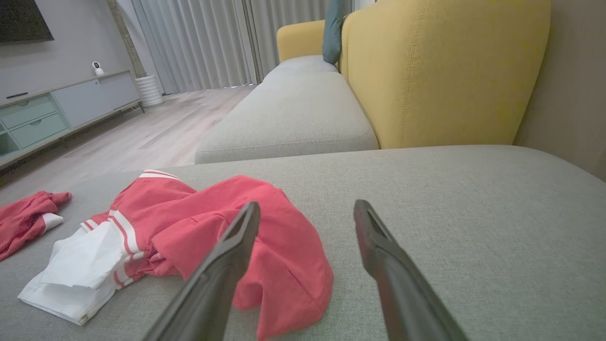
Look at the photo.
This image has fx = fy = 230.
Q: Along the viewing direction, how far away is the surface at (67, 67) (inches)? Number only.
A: 88.0
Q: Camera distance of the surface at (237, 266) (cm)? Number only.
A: 8.2
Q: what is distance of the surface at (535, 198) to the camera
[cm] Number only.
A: 30.1
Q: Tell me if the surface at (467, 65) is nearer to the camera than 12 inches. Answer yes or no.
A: no
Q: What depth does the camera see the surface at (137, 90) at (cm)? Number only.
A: 276.7
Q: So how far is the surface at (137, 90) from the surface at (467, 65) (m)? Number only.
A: 3.419
